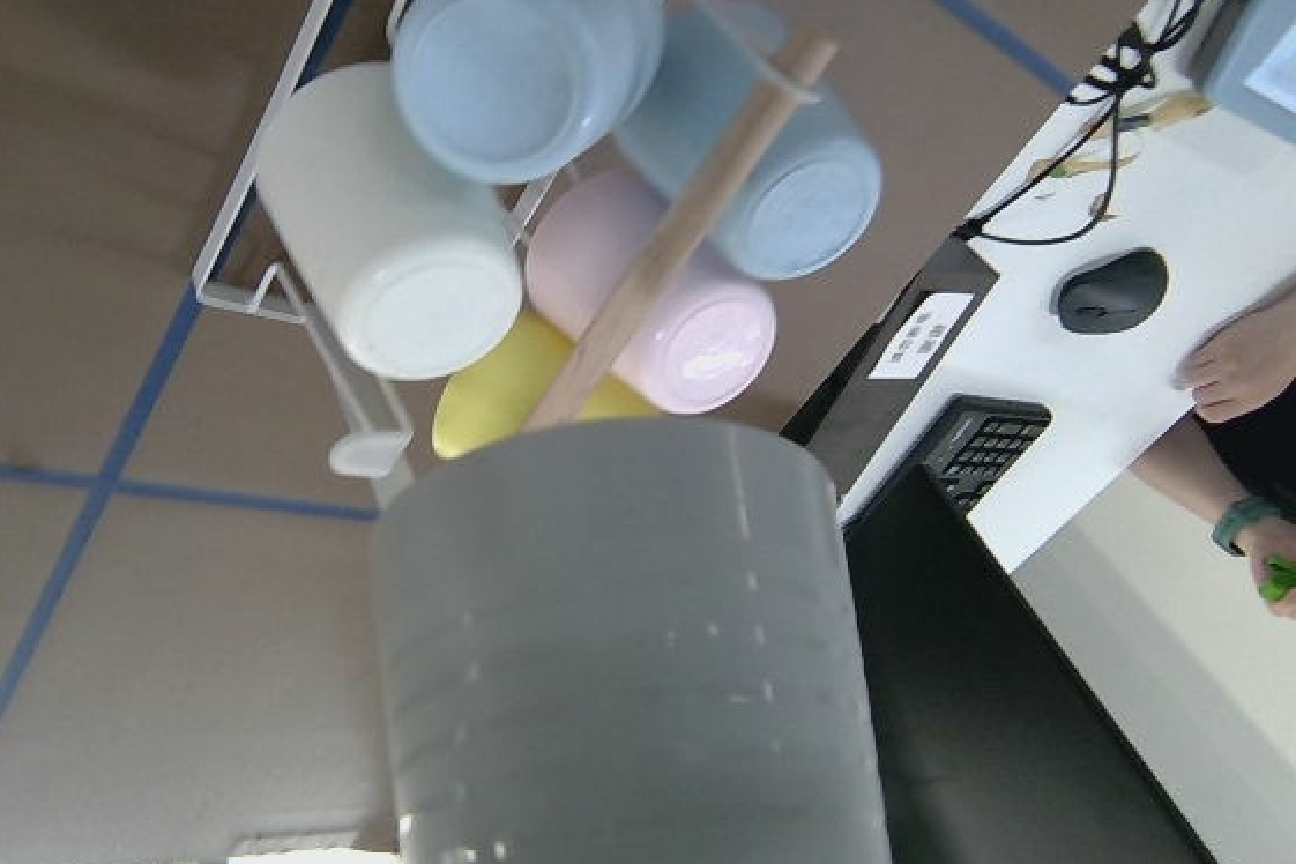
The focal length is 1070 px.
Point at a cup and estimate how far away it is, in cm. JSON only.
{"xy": [396, 239], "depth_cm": 29.7}
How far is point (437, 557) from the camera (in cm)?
12.7
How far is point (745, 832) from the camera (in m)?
0.11
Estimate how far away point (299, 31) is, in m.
0.41
